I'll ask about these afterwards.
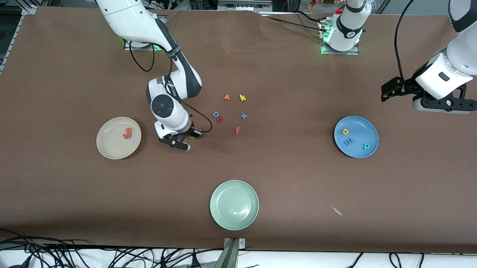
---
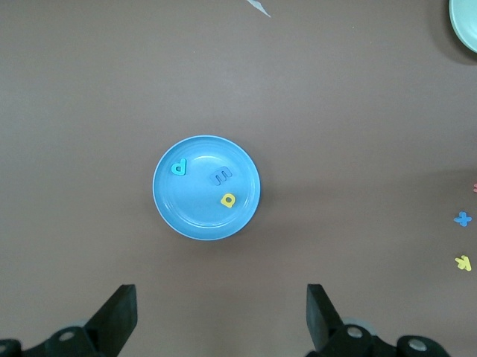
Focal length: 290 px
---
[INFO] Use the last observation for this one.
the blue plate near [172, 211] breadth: 0.198 m
